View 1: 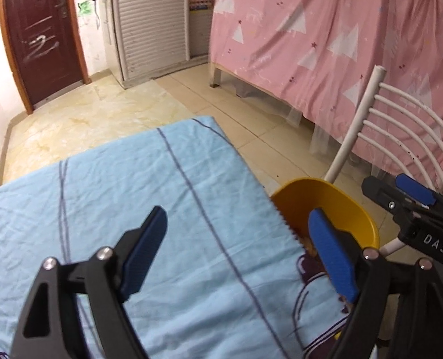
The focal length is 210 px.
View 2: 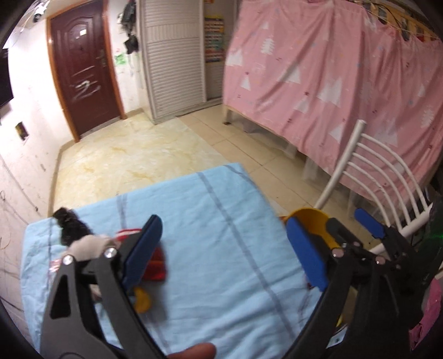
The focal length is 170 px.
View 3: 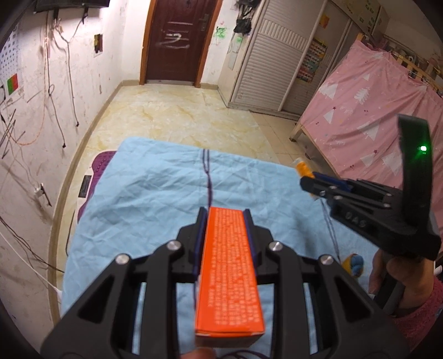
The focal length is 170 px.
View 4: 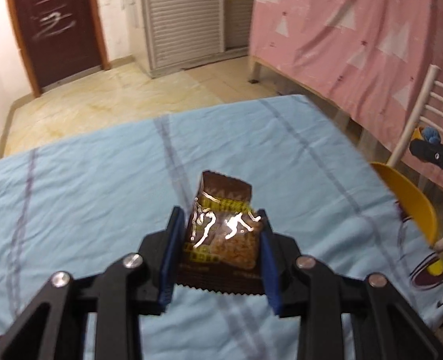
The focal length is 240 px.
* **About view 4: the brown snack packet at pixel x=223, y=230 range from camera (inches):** 4
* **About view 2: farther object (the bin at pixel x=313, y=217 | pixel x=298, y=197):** pixel x=298, y=197
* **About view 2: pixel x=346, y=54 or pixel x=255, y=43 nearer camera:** pixel x=346, y=54
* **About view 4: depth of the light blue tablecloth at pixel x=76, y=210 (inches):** 9
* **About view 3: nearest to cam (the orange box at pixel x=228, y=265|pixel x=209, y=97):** orange box at pixel x=228, y=265
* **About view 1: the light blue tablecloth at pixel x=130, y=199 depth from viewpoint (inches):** 9
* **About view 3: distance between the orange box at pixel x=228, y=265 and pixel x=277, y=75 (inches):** 88
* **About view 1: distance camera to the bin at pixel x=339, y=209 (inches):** 16
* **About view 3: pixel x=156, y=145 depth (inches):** 10
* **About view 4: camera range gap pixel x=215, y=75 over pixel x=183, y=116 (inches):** 67
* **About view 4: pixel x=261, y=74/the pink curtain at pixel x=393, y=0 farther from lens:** pixel x=261, y=74
